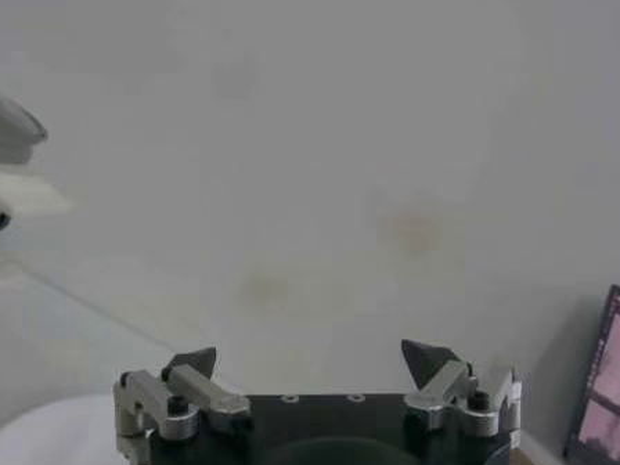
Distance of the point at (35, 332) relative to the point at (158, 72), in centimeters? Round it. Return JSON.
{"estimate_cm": 37}
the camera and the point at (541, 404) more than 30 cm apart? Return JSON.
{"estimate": true}
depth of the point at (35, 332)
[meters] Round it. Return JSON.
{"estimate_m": 0.49}
